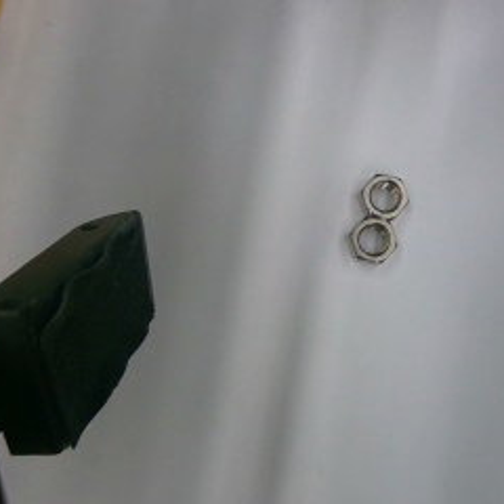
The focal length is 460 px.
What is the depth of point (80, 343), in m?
0.069
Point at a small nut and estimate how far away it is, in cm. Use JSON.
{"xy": [376, 250], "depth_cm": 22.7}
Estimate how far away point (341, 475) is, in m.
0.223
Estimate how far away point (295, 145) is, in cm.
22.9
